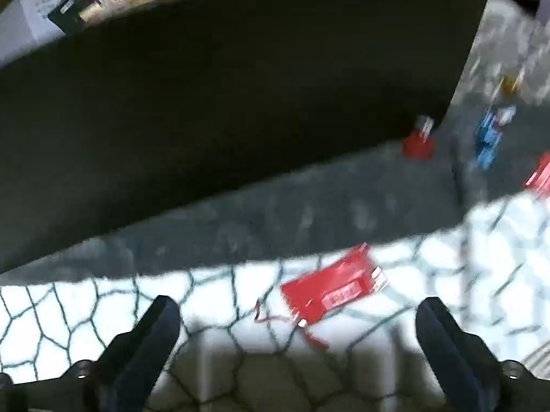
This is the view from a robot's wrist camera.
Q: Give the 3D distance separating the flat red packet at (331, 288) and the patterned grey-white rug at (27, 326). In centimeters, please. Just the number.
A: 17.6
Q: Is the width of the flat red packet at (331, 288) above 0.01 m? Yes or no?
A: Yes
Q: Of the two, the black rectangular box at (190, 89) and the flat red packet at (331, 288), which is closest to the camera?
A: black rectangular box
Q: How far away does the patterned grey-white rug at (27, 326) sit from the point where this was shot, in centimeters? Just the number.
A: 13.8
